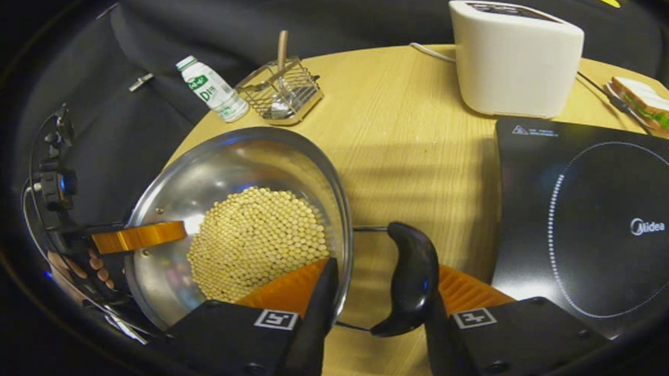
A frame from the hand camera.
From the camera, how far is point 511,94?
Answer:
Approximately 160 mm
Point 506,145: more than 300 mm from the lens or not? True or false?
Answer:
False
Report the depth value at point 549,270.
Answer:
Approximately 82 mm
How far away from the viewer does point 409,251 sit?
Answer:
Approximately 111 mm
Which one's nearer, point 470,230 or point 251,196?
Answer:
Point 470,230
